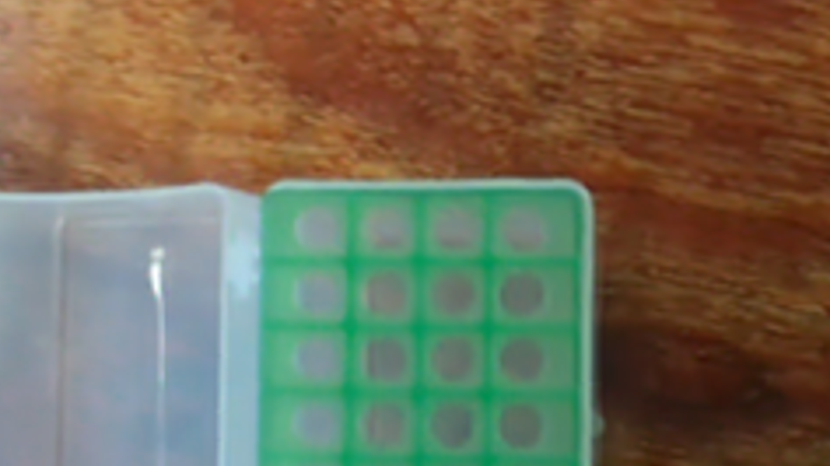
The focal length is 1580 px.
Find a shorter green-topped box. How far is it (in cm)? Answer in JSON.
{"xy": [429, 278], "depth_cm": 40.2}
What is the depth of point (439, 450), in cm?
40.0
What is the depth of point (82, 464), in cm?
47.0
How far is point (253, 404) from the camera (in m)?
0.41
